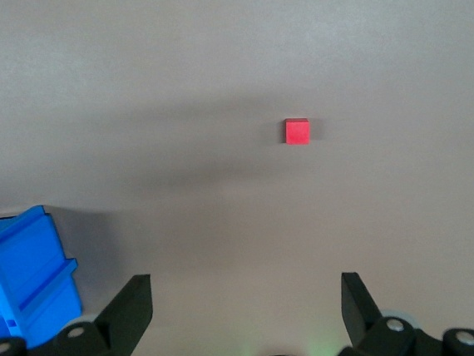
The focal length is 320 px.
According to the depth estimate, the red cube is fifty centimetres from the camera.
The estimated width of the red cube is four centimetres.
